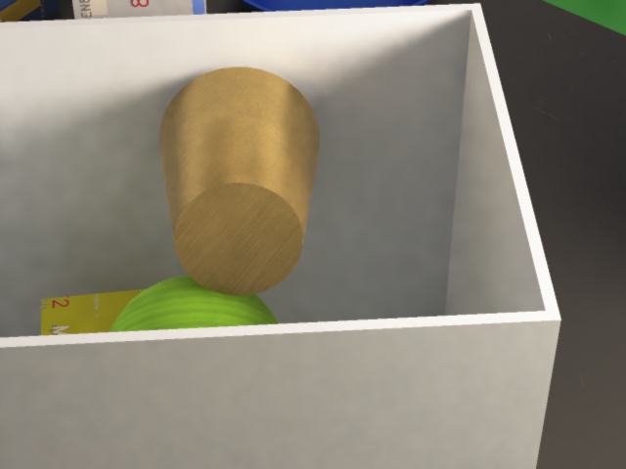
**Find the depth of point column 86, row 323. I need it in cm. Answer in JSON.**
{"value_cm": 71.6}

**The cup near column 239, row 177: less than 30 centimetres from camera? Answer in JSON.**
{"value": false}

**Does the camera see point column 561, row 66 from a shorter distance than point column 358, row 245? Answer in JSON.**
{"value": false}

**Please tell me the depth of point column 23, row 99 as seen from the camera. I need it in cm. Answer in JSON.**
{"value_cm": 68.5}

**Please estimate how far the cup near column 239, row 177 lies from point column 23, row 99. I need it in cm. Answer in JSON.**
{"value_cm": 14.3}

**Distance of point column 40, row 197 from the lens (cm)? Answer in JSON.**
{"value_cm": 72.9}

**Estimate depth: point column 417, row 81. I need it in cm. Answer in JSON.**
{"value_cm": 69.3}

